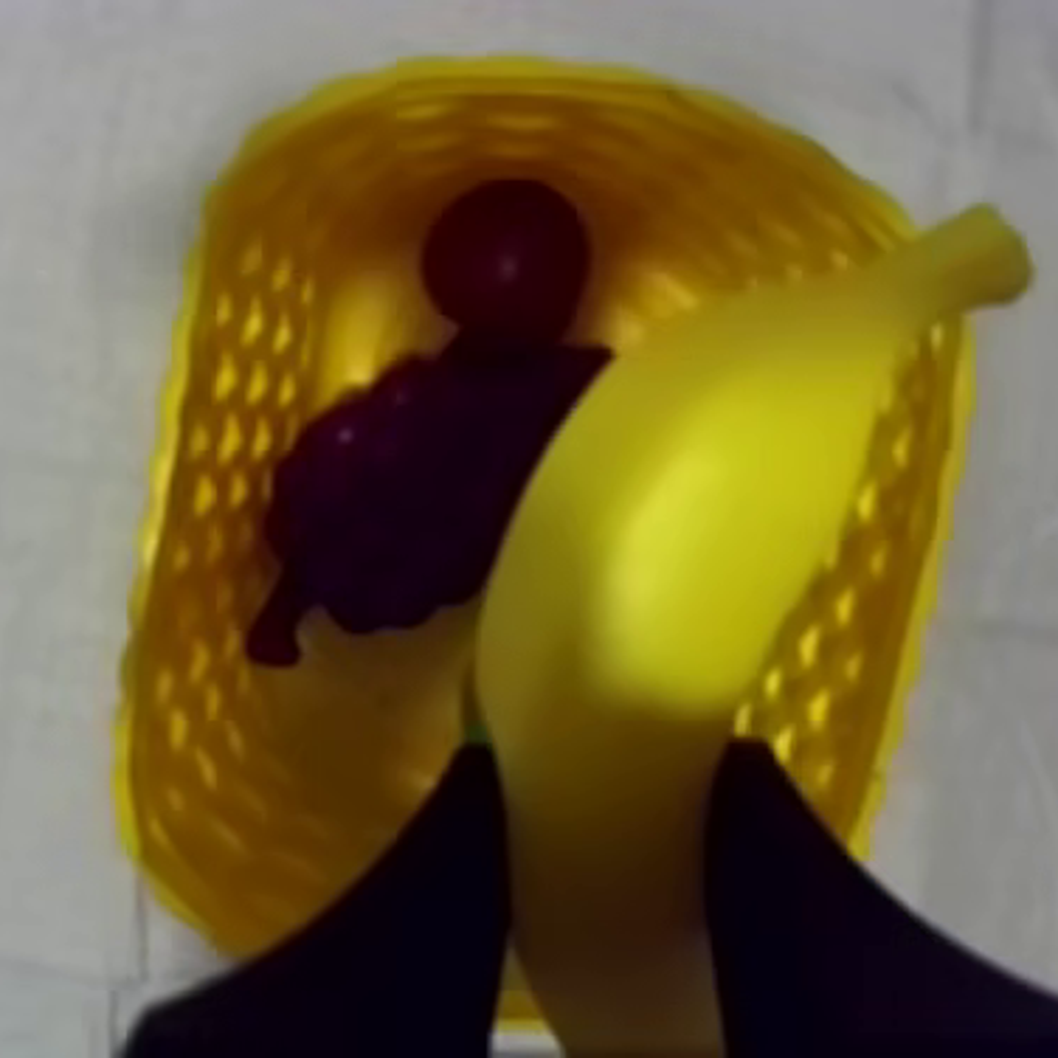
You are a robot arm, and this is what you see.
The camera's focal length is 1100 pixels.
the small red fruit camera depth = 27.4 cm
